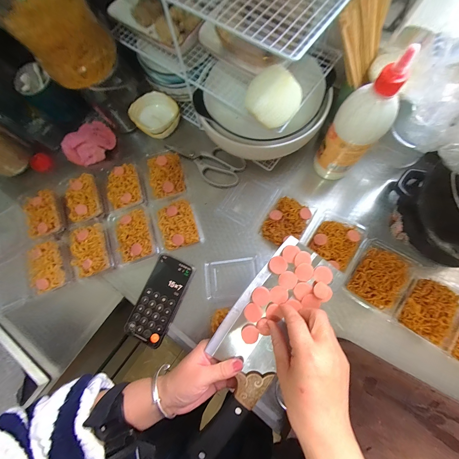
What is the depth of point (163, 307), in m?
0.416
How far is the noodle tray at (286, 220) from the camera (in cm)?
43.0
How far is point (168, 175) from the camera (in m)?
0.466
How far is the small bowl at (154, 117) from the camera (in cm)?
49.0
